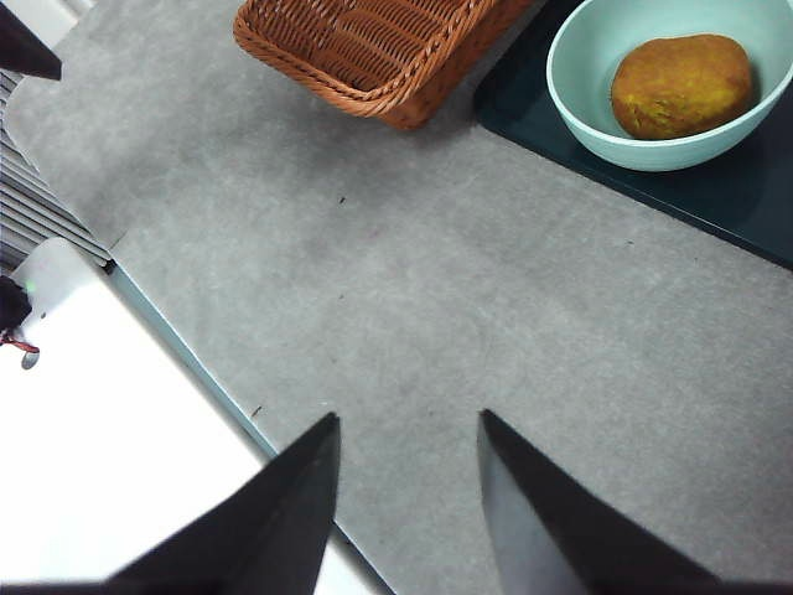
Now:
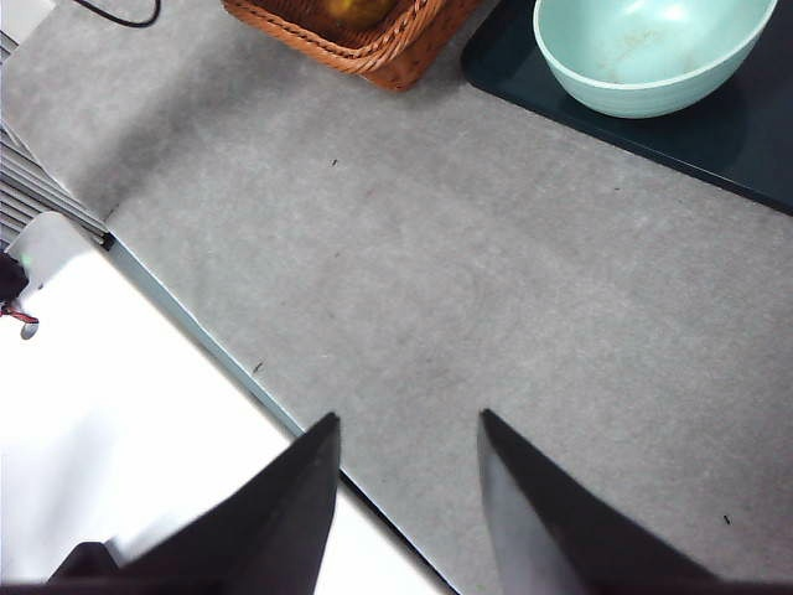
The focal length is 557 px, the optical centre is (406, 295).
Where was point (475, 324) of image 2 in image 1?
[480, 378]
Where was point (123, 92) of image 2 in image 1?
[134, 118]
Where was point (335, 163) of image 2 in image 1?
[342, 201]
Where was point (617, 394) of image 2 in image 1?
[627, 462]
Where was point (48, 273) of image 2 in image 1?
[52, 302]
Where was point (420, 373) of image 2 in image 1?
[422, 427]
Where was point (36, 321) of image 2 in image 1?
[37, 351]
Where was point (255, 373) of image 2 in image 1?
[254, 417]
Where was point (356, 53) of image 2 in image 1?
[366, 96]
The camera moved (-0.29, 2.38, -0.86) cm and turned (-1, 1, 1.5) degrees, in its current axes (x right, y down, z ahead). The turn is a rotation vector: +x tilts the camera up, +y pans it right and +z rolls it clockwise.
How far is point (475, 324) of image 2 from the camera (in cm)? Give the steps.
In image 1: (480, 378)
Lens distortion: small
With the camera's turn undone = (480, 378) rotated by (1, -1, -1.5) degrees = (472, 366)
Shift in y = 366 - 324 = 42 px
Pixels from centre = 366 - 295 = 71 px
Depth = (focal length * move down - pixels from centre * move ahead) / shift = (557 * 2.38 - 71 * (-0.86)) / 42 = (1325.66 - (-61.06)) / 42 = 1386.72 / 42 = 33.0 cm
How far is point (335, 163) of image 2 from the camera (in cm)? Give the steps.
In image 1: (342, 201)
Lens distortion: small
With the camera's turn undone = (342, 201) rotated by (1, -1, -1.5) degrees = (329, 193)
Shift in y = 193 - 163 = 30 px
Pixels from centre = 193 - 295 = -102 px
Depth = (focal length * move down - pixels from centre * move ahead) / shift = (557 * 2.38 - (-102) * (-0.86)) / 30 = (1325.66 - 87.72) / 30 = 1237.94 / 30 = 41.3 cm
